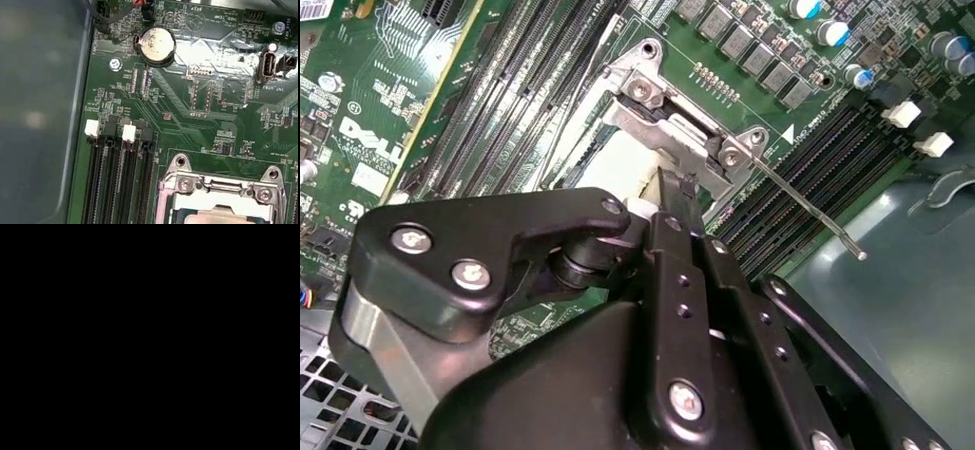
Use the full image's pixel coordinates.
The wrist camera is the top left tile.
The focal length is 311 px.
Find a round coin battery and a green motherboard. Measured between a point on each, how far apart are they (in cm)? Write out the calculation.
Round coin battery: at (156, 45), depth ≈ 18.0 cm
Green motherboard: at (201, 104), depth ≈ 18.6 cm
Difference in the image plane ≈ 4.3 cm
Depth difference = 18.6 - 18.0 = 0.6 cm
Total distance = √(difference in the image plane² + depth difference²) = √(4.3² + 0.6²) = 4.3 cm
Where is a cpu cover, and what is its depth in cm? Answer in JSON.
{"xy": [213, 189], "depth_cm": 17.9}
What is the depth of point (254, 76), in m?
0.19
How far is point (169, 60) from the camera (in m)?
0.18
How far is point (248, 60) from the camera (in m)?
0.19
